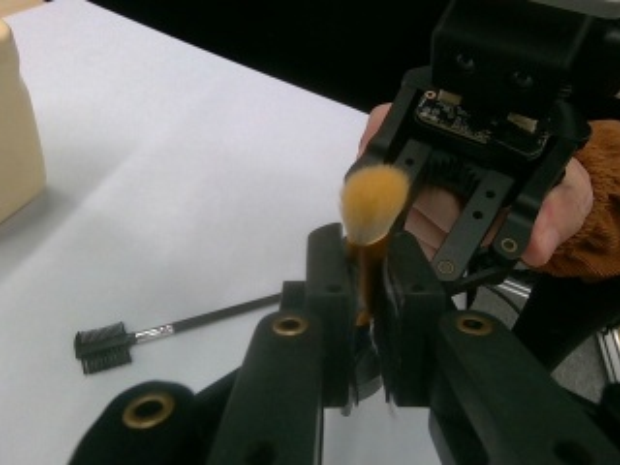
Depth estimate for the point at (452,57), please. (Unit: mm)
130mm
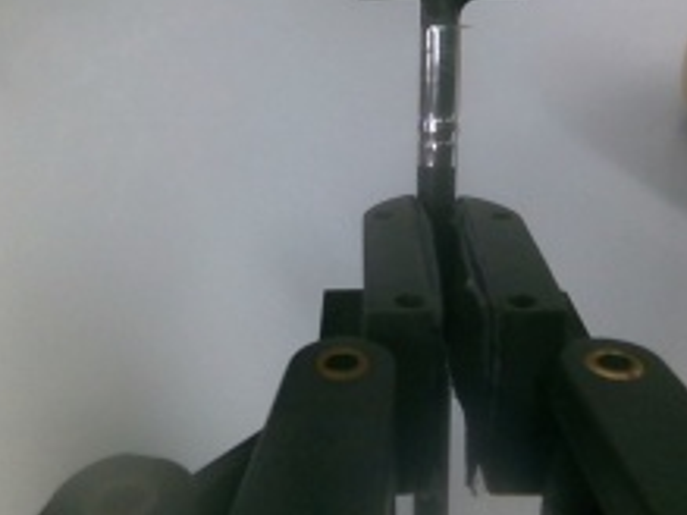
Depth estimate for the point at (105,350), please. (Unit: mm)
223mm
